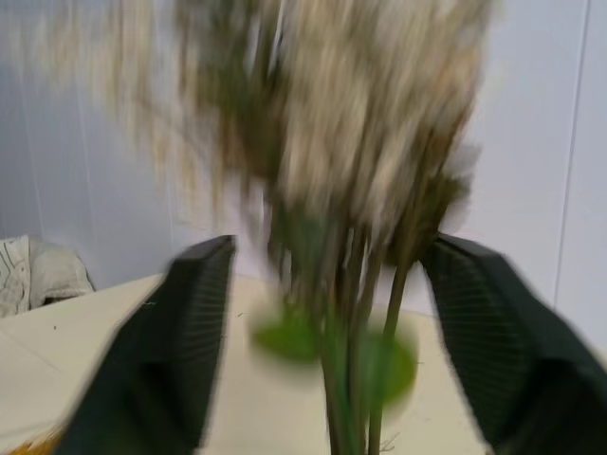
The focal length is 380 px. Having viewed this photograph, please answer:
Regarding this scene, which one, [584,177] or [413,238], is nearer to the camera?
[413,238]

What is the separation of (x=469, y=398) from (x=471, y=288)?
24 millimetres

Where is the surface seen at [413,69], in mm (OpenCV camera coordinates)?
(26, -36, 86)

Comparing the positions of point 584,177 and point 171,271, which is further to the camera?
point 584,177

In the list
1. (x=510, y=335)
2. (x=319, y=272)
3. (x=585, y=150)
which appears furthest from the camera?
(x=585, y=150)

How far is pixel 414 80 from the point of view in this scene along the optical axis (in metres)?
0.09

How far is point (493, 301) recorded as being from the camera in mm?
69

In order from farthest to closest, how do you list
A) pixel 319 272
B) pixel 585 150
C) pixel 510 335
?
pixel 585 150 → pixel 319 272 → pixel 510 335

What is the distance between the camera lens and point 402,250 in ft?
0.30

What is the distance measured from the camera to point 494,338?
0.224 feet

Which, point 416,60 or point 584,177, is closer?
point 416,60

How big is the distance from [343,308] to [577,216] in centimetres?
48.6

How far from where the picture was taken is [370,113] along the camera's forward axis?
87mm

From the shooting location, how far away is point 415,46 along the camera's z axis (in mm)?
84

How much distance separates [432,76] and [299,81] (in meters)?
0.03

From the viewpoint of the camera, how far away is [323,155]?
0.09 meters

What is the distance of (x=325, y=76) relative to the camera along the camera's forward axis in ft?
0.28

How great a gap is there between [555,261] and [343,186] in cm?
49.3

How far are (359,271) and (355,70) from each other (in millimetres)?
47

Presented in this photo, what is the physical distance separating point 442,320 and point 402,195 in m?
0.03

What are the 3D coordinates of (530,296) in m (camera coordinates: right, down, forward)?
(0.043, 0.013, 0.069)

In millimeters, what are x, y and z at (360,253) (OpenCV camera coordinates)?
(15, 6, 90)

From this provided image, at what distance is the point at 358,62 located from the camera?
0.279 ft
